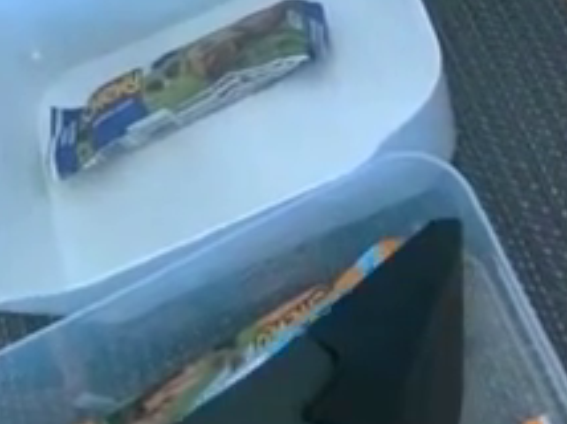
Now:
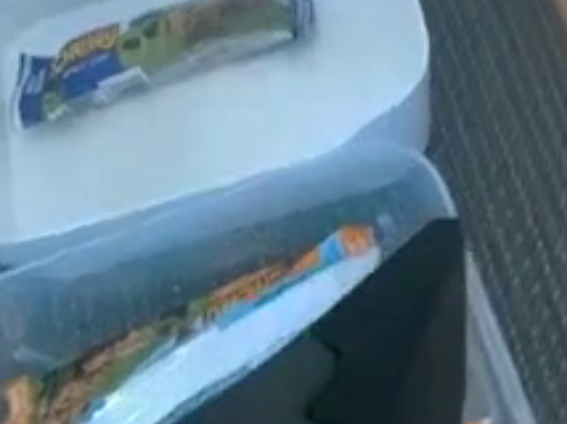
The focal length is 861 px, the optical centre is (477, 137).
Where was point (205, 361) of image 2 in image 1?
hidden
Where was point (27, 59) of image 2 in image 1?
[58, 112]
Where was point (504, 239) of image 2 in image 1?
[541, 235]
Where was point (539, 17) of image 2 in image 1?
[551, 8]
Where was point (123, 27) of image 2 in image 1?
[145, 71]
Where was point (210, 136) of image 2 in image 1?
[241, 166]
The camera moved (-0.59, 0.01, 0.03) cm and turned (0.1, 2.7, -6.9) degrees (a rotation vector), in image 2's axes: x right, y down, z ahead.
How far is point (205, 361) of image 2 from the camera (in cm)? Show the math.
Match in image 1: hidden, so can't triangulate
Estimated depth ≈ 28.9 cm
